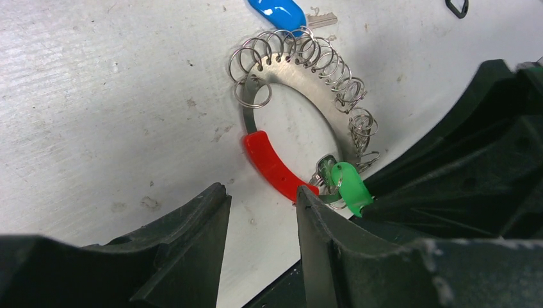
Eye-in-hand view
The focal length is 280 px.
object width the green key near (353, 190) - 20 millimeters
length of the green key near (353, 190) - 40 millimeters
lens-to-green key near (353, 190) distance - 217 millimeters
